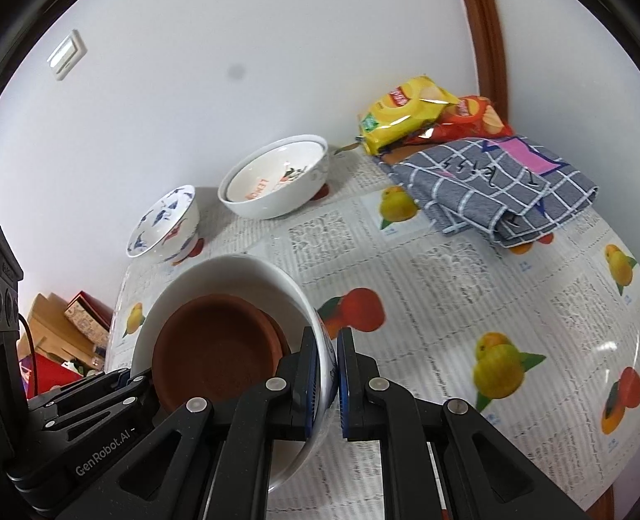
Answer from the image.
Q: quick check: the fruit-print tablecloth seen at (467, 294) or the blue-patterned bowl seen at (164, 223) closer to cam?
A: the fruit-print tablecloth
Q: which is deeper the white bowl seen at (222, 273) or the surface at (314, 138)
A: the surface at (314, 138)
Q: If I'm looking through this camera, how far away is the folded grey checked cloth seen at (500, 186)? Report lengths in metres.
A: 0.260m
